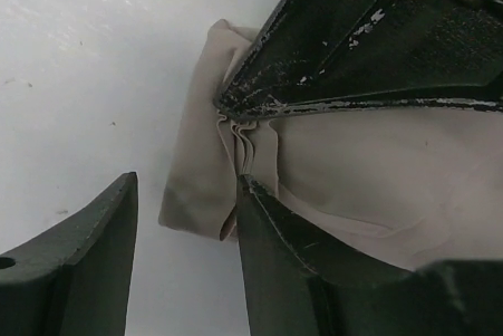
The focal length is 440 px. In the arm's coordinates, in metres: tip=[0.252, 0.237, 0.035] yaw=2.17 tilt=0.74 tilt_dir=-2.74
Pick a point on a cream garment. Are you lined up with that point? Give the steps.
Cream garment: at (418, 186)
Going straight down, the gripper lands at: (180, 174)
Gap right in the image ≈ 0.090 m
Gap up in the image ≈ -0.007 m
Image right, in the arm's axes = (cos(yaw), sin(yaw)) = (cos(2.17), sin(2.17)) = (-0.564, 0.826)
Image up, in the arm's axes = (-sin(yaw), cos(yaw)) = (-0.826, -0.564)
Move = gap right * image right + gap up * image up = 0.090 * (-0.564, 0.826) + (-0.007) * (-0.826, -0.564) = (-0.045, 0.078) m
Goal = tip + move = (0.252, 0.237) + (-0.045, 0.078) = (0.207, 0.315) m
Distance to move = sqrt((-0.045)^2 + 0.078^2) = 0.090 m
Lined up (within 0.02 m)? 0.090 >= 0.02, so no
